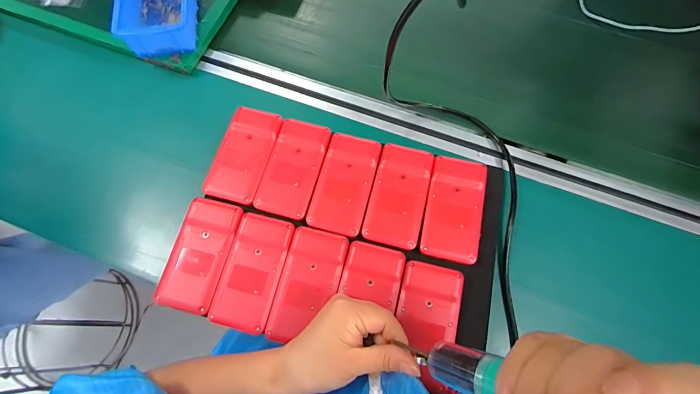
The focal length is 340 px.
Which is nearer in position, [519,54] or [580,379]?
[580,379]

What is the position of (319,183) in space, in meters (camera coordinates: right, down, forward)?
(-0.036, -0.016, 0.398)

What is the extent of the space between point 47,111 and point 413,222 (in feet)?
1.97

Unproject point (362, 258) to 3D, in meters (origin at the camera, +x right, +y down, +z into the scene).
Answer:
(0.013, 0.066, 0.368)

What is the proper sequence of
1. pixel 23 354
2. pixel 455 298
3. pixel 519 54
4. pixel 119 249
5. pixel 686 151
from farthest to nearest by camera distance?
pixel 23 354, pixel 119 249, pixel 519 54, pixel 686 151, pixel 455 298

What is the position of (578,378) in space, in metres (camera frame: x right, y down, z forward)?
(0.102, 0.081, 0.153)

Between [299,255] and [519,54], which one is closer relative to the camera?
[299,255]

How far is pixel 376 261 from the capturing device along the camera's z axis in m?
0.37

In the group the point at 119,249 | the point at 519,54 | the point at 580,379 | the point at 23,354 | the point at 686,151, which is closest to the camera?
the point at 580,379

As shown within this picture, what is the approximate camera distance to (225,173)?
40.3cm

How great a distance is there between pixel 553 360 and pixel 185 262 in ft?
1.13

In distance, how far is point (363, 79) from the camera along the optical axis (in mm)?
559

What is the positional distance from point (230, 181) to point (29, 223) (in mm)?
460

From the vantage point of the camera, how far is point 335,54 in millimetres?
562

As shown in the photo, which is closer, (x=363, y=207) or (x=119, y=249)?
(x=363, y=207)

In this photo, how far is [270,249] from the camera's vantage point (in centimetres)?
37.5

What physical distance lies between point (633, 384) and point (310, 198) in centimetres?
31.0

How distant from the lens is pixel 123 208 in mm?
701

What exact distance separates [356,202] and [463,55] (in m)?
0.44

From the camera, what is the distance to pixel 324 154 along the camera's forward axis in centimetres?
41.0

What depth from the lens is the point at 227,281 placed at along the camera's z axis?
1.206ft

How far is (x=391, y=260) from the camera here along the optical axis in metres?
0.37

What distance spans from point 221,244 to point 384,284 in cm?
18.4
